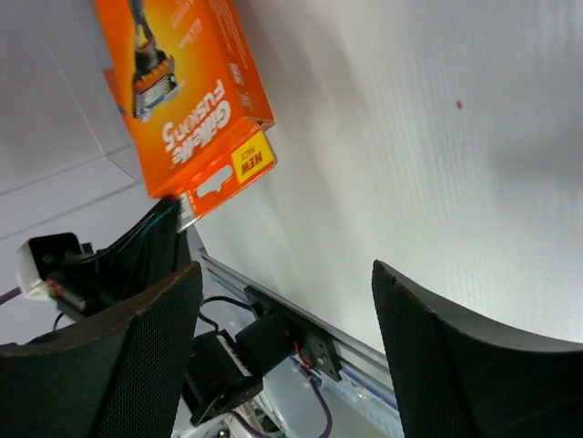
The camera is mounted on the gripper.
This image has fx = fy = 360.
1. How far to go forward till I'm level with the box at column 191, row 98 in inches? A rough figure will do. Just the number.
4
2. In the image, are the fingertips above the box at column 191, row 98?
No
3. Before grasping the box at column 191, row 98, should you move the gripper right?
No
